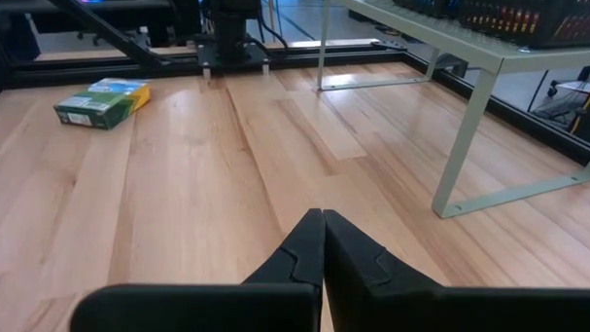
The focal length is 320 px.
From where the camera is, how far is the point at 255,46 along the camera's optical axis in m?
0.620

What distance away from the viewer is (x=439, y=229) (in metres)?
0.288

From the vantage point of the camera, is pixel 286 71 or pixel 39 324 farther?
pixel 286 71

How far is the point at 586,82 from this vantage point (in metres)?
2.779

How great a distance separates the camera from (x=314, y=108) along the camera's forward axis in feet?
1.580

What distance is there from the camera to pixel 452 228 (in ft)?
0.952

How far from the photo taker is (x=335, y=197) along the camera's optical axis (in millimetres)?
319

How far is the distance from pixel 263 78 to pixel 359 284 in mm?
546

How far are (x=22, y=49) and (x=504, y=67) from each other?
2.316 ft

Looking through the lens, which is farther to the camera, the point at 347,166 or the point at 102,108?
the point at 102,108

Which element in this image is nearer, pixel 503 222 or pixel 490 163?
pixel 503 222

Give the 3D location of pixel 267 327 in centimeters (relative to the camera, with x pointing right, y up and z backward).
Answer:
(-0.3, -1.8, -3.5)

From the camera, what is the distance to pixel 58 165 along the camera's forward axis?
341mm

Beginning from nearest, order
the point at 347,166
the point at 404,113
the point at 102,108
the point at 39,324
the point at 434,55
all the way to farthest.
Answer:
the point at 39,324 → the point at 347,166 → the point at 102,108 → the point at 404,113 → the point at 434,55

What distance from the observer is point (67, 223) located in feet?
0.903

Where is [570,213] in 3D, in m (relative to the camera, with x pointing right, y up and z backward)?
(0.279, -0.048, -0.313)

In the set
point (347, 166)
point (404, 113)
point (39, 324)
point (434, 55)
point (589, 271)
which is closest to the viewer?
point (39, 324)

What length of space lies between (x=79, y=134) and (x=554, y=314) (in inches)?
18.52

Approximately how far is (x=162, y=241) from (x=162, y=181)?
84 millimetres

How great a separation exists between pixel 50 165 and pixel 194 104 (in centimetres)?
19.8

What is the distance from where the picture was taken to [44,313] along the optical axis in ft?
0.688

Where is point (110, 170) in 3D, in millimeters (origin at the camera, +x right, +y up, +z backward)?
(-198, -5, -337)

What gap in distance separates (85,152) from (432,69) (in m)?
0.577
